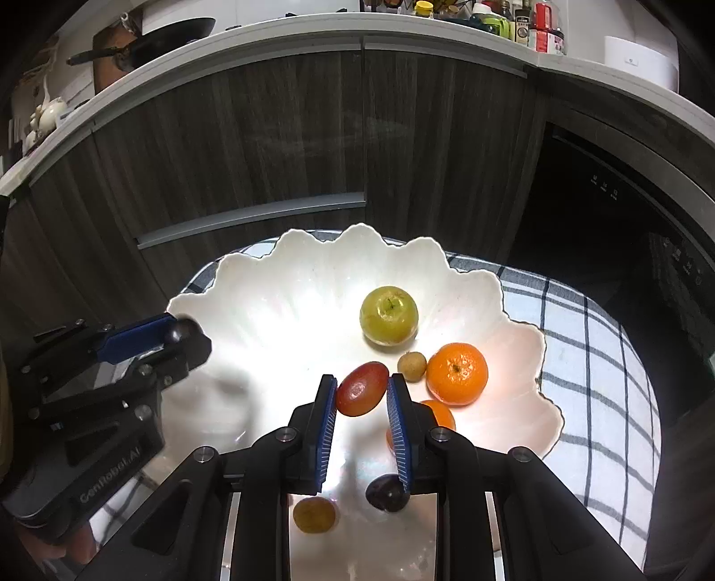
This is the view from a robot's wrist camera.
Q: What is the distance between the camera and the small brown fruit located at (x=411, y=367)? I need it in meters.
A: 0.202 m
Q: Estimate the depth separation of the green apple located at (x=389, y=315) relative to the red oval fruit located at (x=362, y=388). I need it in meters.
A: 0.091 m
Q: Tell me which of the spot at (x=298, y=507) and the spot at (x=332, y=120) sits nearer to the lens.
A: the spot at (x=298, y=507)
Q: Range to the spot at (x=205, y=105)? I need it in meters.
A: 0.343 m
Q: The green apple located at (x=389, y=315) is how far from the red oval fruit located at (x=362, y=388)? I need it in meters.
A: 0.098 m
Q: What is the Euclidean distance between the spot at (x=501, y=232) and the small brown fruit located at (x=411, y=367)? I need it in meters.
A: 0.645 m
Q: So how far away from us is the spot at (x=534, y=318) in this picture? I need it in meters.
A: 0.253 m
